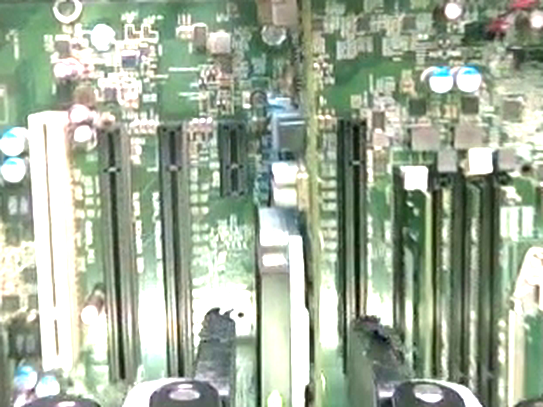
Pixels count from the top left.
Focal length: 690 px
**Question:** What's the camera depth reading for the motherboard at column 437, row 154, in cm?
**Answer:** The distance from the camera to the motherboard at column 437, row 154 is 22.5 centimeters.

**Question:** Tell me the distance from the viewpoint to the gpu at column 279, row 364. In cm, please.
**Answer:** From where the picture was taken, the gpu at column 279, row 364 is about 17.2 centimeters away.

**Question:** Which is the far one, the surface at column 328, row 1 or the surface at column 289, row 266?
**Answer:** Of the surface at column 328, row 1 and the surface at column 289, row 266, the more remote from the camera is the surface at column 328, row 1.

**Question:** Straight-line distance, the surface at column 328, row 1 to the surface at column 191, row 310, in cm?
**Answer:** Straight-line distance, the surface at column 328, row 1 to the surface at column 191, row 310: 11.8 centimeters.

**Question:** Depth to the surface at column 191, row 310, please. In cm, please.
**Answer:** From where the picture was taken, the surface at column 191, row 310 is about 24.8 centimeters away.

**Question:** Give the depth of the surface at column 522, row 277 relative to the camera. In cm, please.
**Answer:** The distance from the camera to the surface at column 522, row 277 is 25.1 centimeters.

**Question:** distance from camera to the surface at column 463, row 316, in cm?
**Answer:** The surface at column 463, row 316 appears at a camera distance of 25.2 centimeters.

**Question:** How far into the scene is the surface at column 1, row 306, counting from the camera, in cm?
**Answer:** The surface at column 1, row 306 sits 24.4 centimeters from the camera.

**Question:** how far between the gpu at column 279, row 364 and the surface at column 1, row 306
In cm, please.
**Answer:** In the real scene, the gpu at column 279, row 364 and the surface at column 1, row 306 are separated by 12.1 centimeters, point to point.

